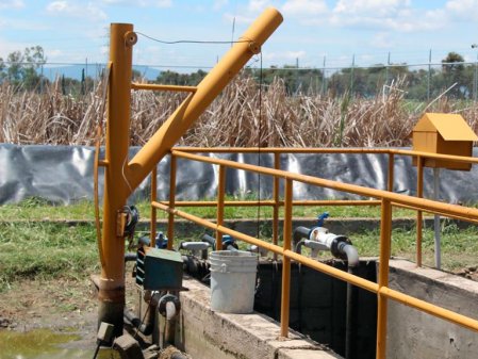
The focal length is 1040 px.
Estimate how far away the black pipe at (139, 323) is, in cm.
853.9
